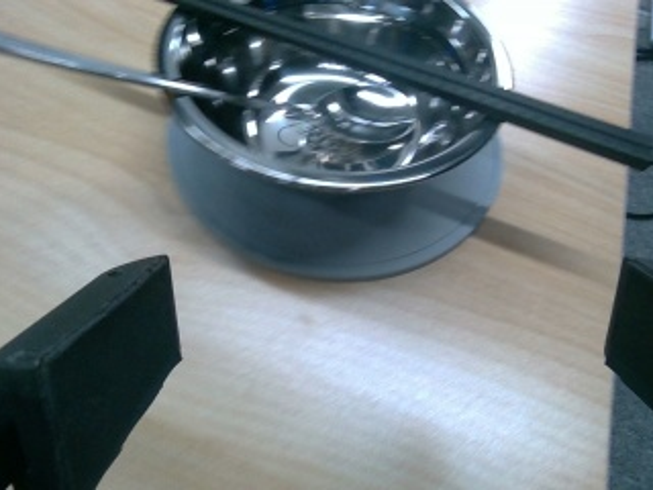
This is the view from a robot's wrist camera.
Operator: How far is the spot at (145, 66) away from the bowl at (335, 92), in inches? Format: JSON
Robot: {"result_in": 4.1}
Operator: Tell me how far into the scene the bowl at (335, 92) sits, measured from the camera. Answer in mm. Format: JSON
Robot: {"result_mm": 205}
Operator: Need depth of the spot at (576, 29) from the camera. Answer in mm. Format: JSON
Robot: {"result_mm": 273}
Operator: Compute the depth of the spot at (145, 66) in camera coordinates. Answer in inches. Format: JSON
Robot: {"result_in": 9.2}
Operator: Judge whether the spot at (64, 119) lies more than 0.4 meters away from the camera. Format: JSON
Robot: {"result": false}
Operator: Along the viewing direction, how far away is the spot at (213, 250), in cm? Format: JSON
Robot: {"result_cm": 18.2}
